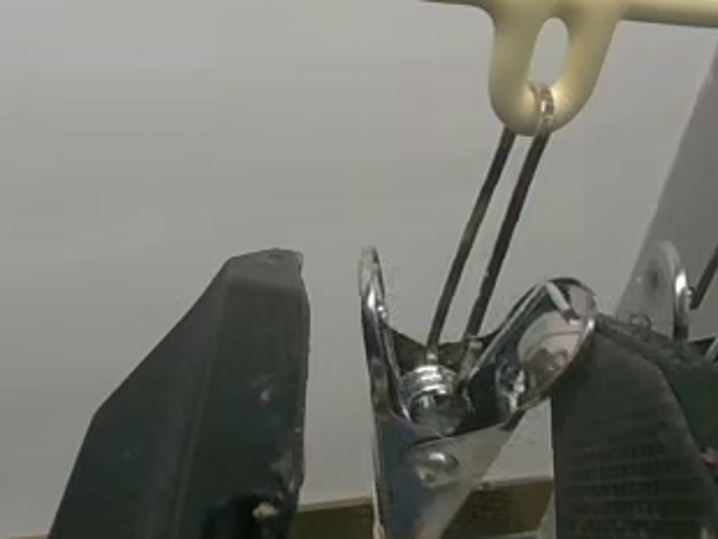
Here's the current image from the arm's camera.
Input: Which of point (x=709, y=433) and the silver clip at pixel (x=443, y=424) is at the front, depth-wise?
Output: Point (x=709, y=433).
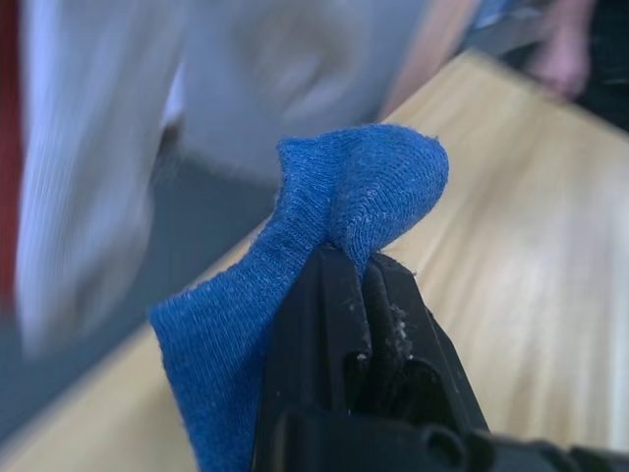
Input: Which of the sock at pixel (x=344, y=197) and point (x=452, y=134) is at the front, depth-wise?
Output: The sock at pixel (x=344, y=197).
